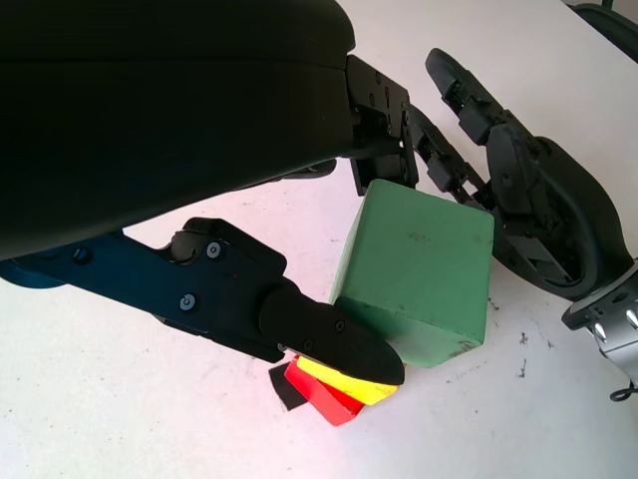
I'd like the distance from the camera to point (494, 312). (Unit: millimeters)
~315 mm.
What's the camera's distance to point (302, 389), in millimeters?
~255 mm.
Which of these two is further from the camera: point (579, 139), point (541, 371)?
Point (579, 139).
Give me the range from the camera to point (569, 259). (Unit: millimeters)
~238 mm.
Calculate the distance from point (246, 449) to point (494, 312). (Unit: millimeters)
~213 mm.
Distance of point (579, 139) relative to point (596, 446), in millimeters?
~335 mm.
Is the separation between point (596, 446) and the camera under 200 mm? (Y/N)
N.
